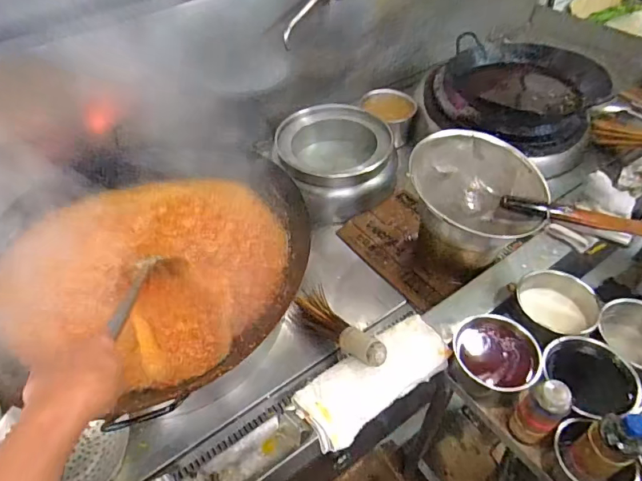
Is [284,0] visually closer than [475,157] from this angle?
No

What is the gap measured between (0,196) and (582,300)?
4.498ft

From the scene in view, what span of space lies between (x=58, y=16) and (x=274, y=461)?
41.71 inches

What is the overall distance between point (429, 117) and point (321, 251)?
638 mm

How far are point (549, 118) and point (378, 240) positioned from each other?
678 mm

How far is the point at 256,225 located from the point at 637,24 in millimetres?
1763

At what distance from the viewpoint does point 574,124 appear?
132.9 cm

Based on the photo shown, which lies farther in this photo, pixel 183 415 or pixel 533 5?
pixel 533 5

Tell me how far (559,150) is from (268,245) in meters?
1.00

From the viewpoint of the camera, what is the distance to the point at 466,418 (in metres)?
1.44

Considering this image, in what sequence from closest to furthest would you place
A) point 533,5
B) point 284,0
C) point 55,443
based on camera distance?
point 55,443 → point 284,0 → point 533,5

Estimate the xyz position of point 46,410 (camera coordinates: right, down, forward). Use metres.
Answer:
(-0.255, 0.158, 0.396)

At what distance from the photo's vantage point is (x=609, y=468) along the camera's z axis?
0.73 metres

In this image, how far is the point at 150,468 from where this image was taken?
0.81 metres

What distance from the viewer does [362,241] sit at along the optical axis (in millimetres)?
1184

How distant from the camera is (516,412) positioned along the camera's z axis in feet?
2.75

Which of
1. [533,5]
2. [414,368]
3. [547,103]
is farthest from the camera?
[533,5]

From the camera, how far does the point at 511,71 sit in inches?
59.49

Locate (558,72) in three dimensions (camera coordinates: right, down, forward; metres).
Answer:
(0.728, -0.516, 1.381)

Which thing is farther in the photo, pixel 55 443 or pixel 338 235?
pixel 338 235

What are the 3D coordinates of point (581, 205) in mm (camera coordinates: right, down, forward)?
(672, -91, 1168)

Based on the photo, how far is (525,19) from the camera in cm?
196.6

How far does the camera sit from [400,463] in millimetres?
1436
